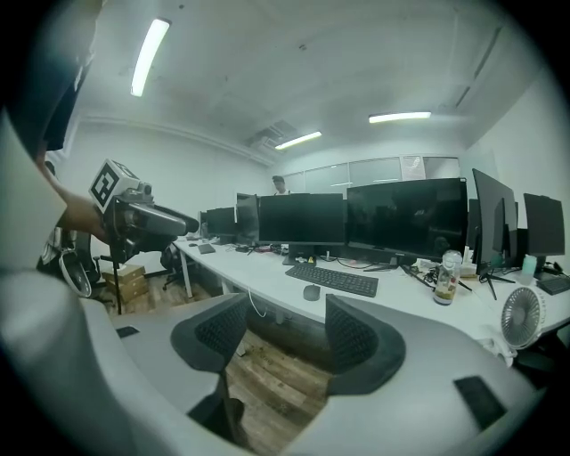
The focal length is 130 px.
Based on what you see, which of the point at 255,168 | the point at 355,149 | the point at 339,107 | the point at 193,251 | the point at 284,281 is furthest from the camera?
the point at 255,168

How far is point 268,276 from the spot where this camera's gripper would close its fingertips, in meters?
0.567

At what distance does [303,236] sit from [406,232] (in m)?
0.559

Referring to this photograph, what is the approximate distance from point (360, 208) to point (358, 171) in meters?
2.712

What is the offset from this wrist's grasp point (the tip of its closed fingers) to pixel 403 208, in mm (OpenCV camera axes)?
(564, -146, 414)

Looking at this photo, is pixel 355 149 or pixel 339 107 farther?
pixel 355 149

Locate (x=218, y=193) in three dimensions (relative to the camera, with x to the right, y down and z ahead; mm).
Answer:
(-1590, -817, 2923)

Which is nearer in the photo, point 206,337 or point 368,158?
point 206,337

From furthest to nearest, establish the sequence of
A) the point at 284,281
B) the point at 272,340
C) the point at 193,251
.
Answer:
the point at 193,251 → the point at 272,340 → the point at 284,281

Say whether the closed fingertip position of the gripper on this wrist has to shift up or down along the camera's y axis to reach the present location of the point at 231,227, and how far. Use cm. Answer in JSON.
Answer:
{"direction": "up", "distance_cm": 6.2}

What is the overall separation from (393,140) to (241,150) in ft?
12.086

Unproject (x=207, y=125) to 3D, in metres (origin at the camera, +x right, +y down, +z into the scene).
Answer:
(-1.792, -2.342, 2.343)

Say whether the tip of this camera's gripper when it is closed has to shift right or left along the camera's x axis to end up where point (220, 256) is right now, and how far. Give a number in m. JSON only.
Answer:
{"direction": "left", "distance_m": 0.520}

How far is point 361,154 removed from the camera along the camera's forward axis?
2675mm

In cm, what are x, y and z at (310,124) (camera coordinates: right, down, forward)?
(60.4, -260.8, 284.9)

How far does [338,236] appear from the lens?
77.8 centimetres

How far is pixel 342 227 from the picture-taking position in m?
0.778

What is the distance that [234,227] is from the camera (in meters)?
1.398

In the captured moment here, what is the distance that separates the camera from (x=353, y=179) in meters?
2.858

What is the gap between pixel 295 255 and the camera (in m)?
0.915

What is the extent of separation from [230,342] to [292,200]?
2.675 ft

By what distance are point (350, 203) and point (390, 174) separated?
2.724 meters

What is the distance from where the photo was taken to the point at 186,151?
2250 millimetres

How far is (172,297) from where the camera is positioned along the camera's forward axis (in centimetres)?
140.3

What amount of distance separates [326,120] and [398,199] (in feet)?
10.892

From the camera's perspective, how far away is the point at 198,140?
2.310 m

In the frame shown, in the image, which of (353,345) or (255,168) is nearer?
(353,345)
